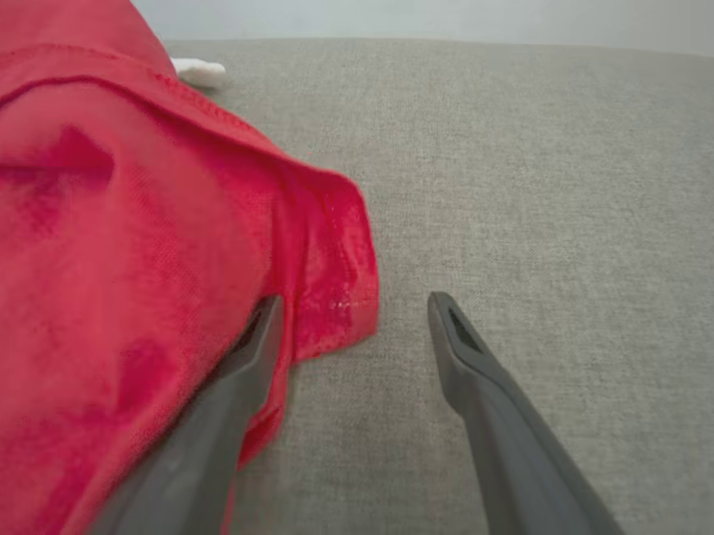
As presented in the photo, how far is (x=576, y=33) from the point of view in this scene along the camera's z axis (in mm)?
392

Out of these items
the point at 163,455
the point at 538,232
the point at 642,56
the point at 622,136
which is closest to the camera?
the point at 163,455

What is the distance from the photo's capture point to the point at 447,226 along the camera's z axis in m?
0.141

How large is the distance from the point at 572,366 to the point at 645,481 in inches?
1.33

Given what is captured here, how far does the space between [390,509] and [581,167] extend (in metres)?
0.159

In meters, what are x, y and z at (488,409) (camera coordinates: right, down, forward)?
(0.028, 0.030, 0.076)

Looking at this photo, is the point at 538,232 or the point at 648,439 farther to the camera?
the point at 538,232

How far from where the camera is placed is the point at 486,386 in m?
0.080

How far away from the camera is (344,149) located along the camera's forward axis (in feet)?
0.559

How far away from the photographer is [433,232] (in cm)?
14.0

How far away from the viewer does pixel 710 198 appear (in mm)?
152

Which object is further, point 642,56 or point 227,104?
point 642,56

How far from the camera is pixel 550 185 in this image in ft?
0.508

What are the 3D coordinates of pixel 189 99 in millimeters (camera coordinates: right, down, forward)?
(-43, -43, 95)

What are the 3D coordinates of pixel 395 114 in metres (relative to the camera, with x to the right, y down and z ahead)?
(0.020, -0.079, 0.188)

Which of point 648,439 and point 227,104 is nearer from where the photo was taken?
point 648,439

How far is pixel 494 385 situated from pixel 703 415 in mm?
77

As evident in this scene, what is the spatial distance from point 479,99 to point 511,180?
0.067 m

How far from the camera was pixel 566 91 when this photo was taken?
0.672 feet

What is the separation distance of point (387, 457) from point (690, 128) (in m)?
0.228

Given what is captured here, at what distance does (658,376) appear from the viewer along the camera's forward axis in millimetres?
108

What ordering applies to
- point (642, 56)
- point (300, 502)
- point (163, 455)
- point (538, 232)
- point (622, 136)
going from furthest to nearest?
point (642, 56) > point (622, 136) > point (538, 232) > point (300, 502) > point (163, 455)

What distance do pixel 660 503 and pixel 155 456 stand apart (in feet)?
0.397
